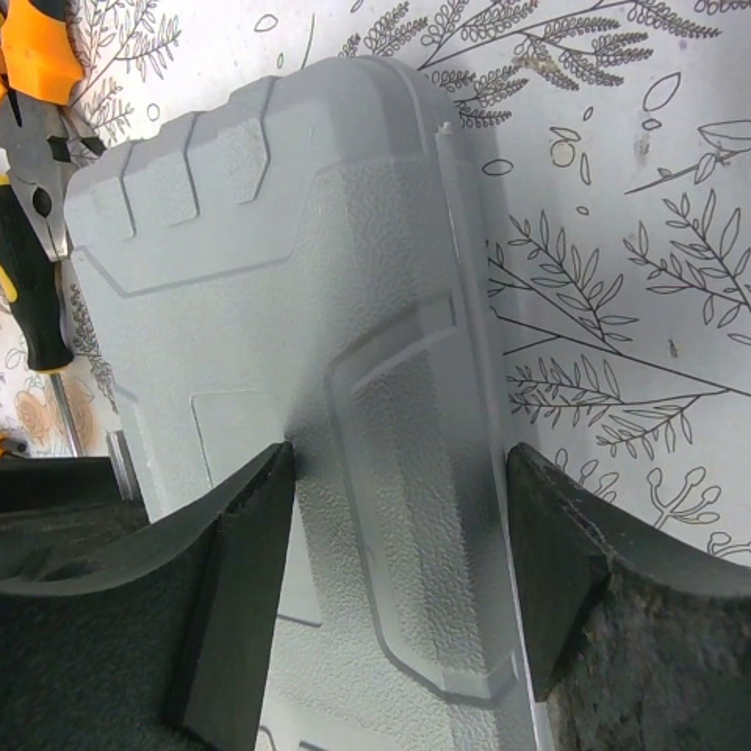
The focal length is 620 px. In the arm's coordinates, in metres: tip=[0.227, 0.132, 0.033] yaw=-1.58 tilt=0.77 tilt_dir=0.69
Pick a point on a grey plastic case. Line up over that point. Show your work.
Grey plastic case: at (282, 257)
Spot straight below the gripper: (401, 459)
Gap right in the picture ~ -0.020 m
Gap up in the picture ~ 0.049 m
Picture right, in the arm's axes = (cos(yaw), sin(yaw)) = (cos(-1.58), sin(-1.58)) = (-0.009, -1.000)
Picture up, in the arm's axes = (-sin(yaw), cos(yaw)) = (1.000, -0.009)
Move = gap right * picture right + gap up * picture up = -0.020 * (-0.009, -1.000) + 0.049 * (1.000, -0.009) = (0.049, 0.020) m
New position = tip + move = (0.227, 0.132) + (0.049, 0.020) = (0.276, 0.152) m
Length of the move = sqrt(0.049**2 + 0.020**2) = 0.053 m
Already lined up (within 0.02 m)? 0.053 >= 0.02, so no
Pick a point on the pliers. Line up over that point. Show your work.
Pliers: at (14, 66)
Spot straight below the gripper: (401, 459)
Gap right in the picture ~ -0.164 m
Gap up in the picture ~ 0.105 m
Picture right, in the arm's axes = (cos(yaw), sin(yaw)) = (cos(-1.58), sin(-1.58)) = (-0.009, -1.000)
Picture up, in the arm's axes = (-sin(yaw), cos(yaw)) = (1.000, -0.009)
Move = gap right * picture right + gap up * picture up = -0.164 * (-0.009, -1.000) + 0.105 * (1.000, -0.009) = (0.106, 0.163) m
New position = tip + move = (0.227, 0.132) + (0.106, 0.163) = (0.333, 0.295) m
Length of the move = sqrt(0.106**2 + 0.163**2) = 0.194 m
Already lined up (within 0.02 m)? 0.194 >= 0.02, so no
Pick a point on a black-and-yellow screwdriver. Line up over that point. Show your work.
Black-and-yellow screwdriver: at (21, 266)
Spot straight below the gripper: (401, 459)
Gap right in the picture ~ -0.193 m
Gap up in the picture ~ 0.034 m
Picture right, in the arm's axes = (cos(yaw), sin(yaw)) = (cos(-1.58), sin(-1.58)) = (-0.009, -1.000)
Picture up, in the arm's axes = (-sin(yaw), cos(yaw)) = (1.000, -0.009)
Move = gap right * picture right + gap up * picture up = -0.193 * (-0.009, -1.000) + 0.034 * (1.000, -0.009) = (0.036, 0.193) m
New position = tip + move = (0.227, 0.132) + (0.036, 0.193) = (0.263, 0.325) m
Length of the move = sqrt(0.036**2 + 0.193**2) = 0.196 m
Already lined up (within 0.02 m)? 0.196 >= 0.02, so no
